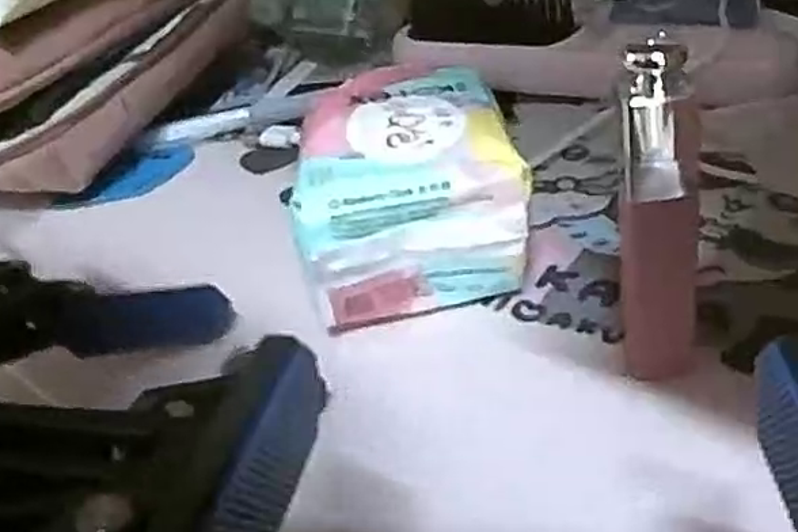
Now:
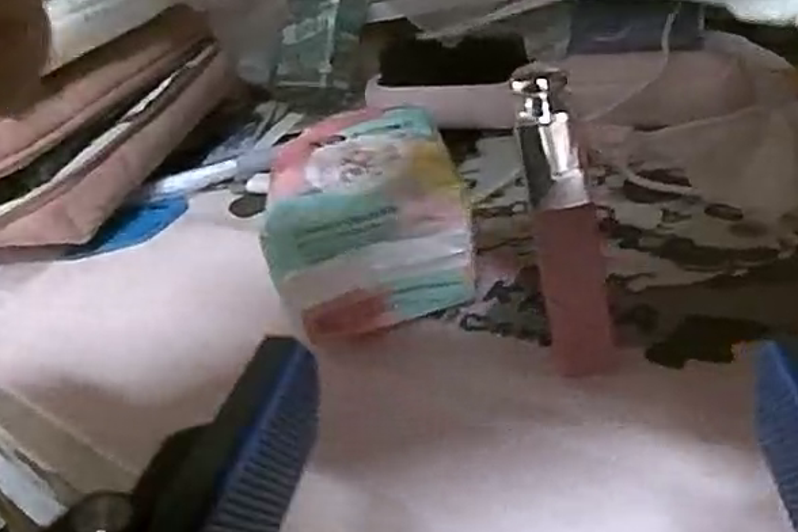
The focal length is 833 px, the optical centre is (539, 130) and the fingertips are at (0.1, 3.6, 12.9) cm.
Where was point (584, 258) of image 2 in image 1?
[677, 254]
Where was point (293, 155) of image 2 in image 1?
[331, 111]
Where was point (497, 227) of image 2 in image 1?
[545, 204]
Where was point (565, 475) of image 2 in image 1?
[612, 481]
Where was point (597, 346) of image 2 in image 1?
[677, 347]
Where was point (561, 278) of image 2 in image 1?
[646, 274]
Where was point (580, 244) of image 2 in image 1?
[675, 238]
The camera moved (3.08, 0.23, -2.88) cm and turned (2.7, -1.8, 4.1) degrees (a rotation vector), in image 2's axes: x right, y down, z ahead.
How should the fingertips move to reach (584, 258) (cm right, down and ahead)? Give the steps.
Same point in image 1: (677, 254)
Lens distortion: small
With the camera's turn undone = (677, 254) rotated by (-2.7, 1.8, -4.1) degrees = (715, 284)
Parallax in x = 715 − 584 = 131 px
Pixels from centre = 715 − 539 = 176 px
Depth = (focal length × move right − pixels from centre × move ahead) ÷ parallax = (833 × 3.08 − 176 × (-2.88)) ÷ 131 = (2565.64 − (-506.88)) ÷ 131 = 3072.52 ÷ 131 = 23.5 cm
Right of the camera = (x − centre x) × depth ÷ focal length = (584 − 539) × 23.5 ÷ 833 = 1.3 cm
Down from the camera = (y − centre y) × depth ÷ focal length = (258 − 130) × 23.5 ÷ 833 = 3.6 cm
Offset = (right, down, depth) − fingertips = (1.3, 3.6, 23.5) − (0.1, 3.6, 12.9) = (1.2, 0.0, 10.6) cm
Would closing now pinch that exact spot? no
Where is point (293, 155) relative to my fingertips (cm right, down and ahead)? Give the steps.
Same point in image 1: (331, 111)
Lens distortion: small
With the camera's turn undone = (331, 111) rotated by (-2.7, 1.8, -4.1) degrees = (359, 164)
Parallax in x = 359 − 293 = 66 px
Pixels from centre = 359 − 539 = -180 px
Depth = (focal length × move right − pixels from centre × move ahead) ÷ parallax = (833 × 3.08 − (-180) × (-2.88)) ÷ 66 = (2565.64 − 518.4) ÷ 66 = 2047.24 ÷ 66 = 31.0 cm
Right of the camera ≈ -9.5 cm
Down from the camera ≈ 1.0 cm
Offset = (right, down, depth) − fingertips = (-9.5, 1.0, 31.0) − (0.1, 3.6, 12.9) = (-9.6, -2.6, 18.1) cm
Would closing now pinch that exact spot? no
